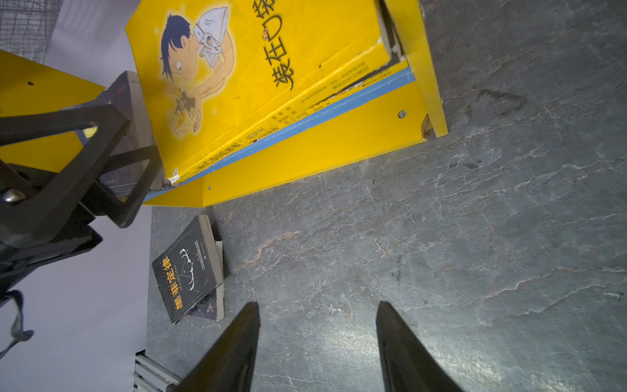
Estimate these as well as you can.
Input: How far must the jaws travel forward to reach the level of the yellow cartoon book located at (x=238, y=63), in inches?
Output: ~4.2 inches
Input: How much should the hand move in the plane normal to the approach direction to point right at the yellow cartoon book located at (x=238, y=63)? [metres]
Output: left by 0.050 metres and up by 0.091 metres
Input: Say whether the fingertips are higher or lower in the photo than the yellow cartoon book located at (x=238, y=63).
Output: lower
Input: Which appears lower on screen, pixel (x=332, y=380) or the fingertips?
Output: pixel (x=332, y=380)
